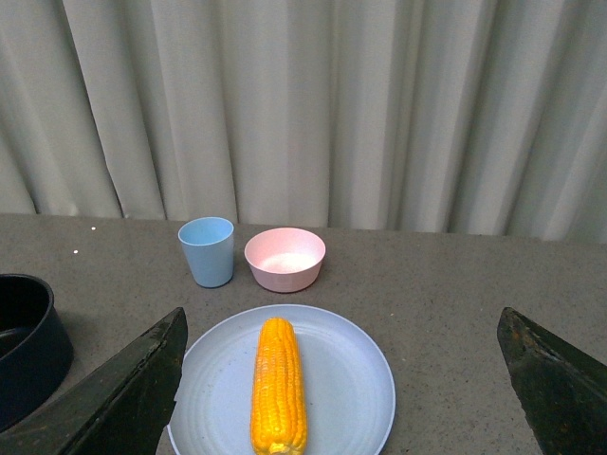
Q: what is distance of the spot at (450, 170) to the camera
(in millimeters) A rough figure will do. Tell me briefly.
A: 642 mm or so.
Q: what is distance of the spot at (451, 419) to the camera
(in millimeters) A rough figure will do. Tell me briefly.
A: 375 mm or so.
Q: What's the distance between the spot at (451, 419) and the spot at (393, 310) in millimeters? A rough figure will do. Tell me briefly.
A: Looks like 160 mm.
